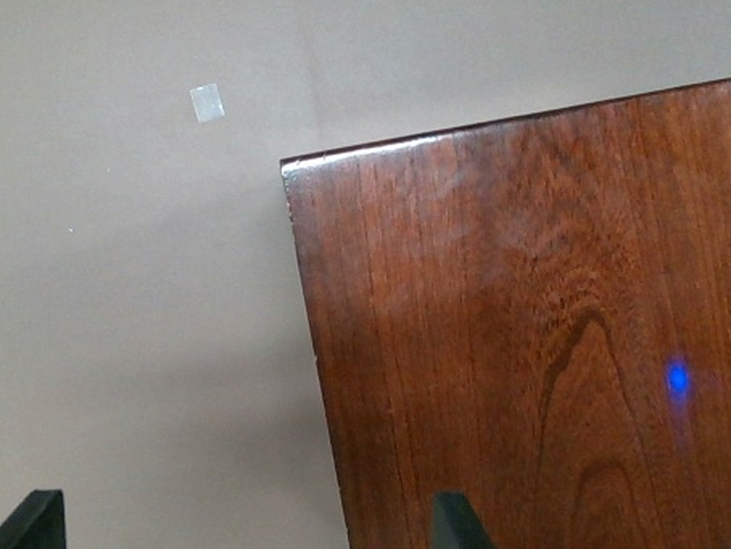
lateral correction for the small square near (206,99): left
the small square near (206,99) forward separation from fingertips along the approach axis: 39.0 centimeters
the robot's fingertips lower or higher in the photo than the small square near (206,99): lower
